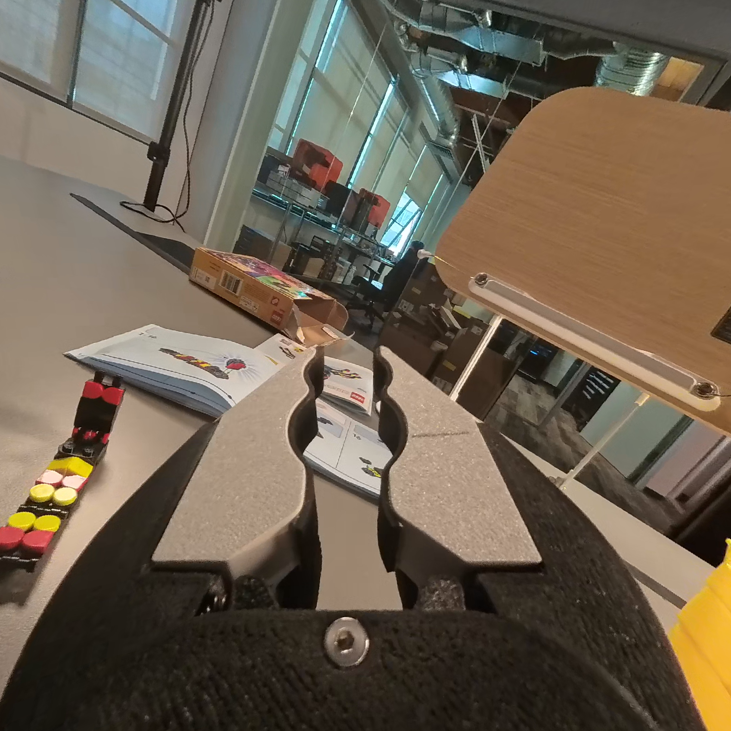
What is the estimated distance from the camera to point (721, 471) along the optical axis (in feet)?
11.885

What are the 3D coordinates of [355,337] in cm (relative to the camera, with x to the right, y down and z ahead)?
(-11.6, -26.3, 374.8)

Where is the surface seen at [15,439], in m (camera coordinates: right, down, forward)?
(-0.169, 0.037, 0.171)

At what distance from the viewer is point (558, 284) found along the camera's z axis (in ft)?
1.181

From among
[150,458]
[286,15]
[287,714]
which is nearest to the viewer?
[287,714]

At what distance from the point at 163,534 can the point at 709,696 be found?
10.23 inches

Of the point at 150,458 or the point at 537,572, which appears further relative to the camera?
the point at 150,458

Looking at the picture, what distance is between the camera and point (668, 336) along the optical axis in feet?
1.041

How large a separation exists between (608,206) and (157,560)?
434mm

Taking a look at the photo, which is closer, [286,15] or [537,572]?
[537,572]

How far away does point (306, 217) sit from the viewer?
472.8 cm

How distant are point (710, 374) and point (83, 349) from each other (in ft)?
1.537

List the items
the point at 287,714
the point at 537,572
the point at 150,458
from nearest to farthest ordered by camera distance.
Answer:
the point at 287,714 < the point at 537,572 < the point at 150,458

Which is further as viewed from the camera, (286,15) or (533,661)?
(286,15)

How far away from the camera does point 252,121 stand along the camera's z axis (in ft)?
10.417

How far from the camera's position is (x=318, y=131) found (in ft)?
14.737

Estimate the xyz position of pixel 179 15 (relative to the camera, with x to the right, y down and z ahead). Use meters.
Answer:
(-1.354, -2.513, 2.772)

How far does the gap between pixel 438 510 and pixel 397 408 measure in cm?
3.4

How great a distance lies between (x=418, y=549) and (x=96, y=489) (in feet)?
0.563

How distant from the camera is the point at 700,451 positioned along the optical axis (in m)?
3.288

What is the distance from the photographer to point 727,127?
1.116ft

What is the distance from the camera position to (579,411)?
5001 millimetres

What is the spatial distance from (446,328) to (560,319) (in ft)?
8.520
